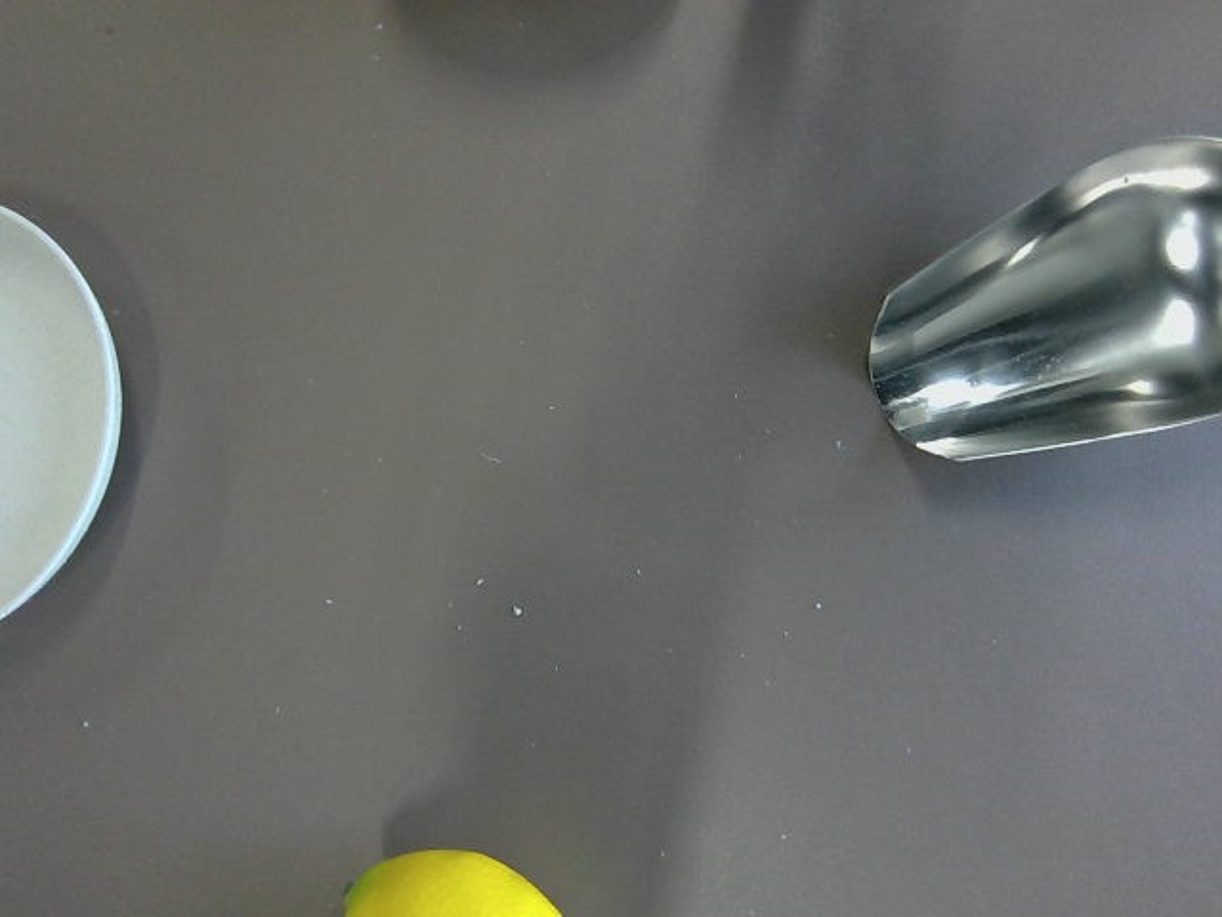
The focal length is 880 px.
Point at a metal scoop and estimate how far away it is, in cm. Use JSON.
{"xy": [1051, 306], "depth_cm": 30.7}
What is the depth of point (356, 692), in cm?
36.1
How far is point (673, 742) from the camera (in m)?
0.341
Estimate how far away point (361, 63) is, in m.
0.389
